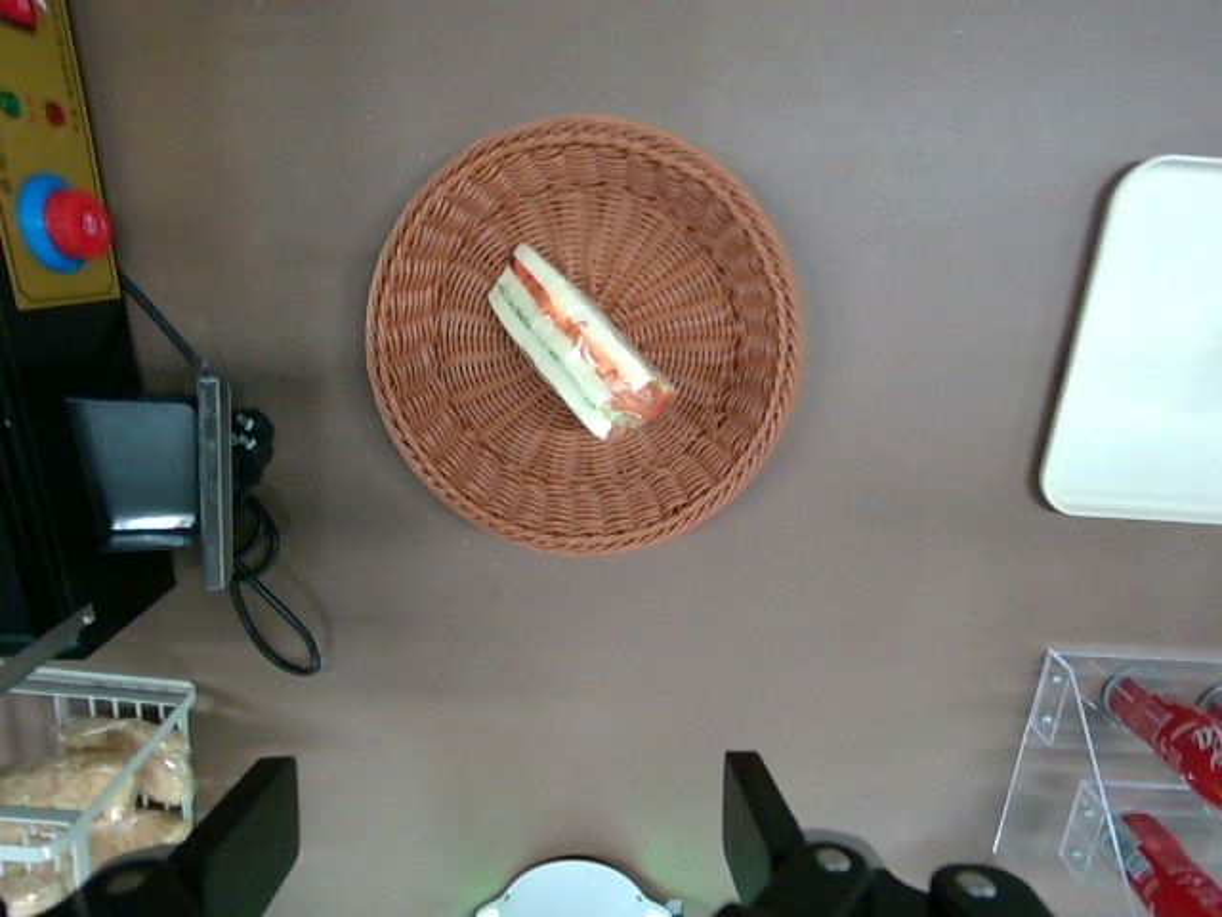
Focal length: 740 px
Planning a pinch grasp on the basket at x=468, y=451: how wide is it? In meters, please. 0.292 meters
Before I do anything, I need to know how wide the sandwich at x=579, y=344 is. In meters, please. 0.055 meters
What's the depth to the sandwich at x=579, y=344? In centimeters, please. 44.9 centimeters
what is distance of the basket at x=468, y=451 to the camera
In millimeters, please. 554 millimeters
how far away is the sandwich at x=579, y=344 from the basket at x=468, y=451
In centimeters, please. 15.0 centimeters
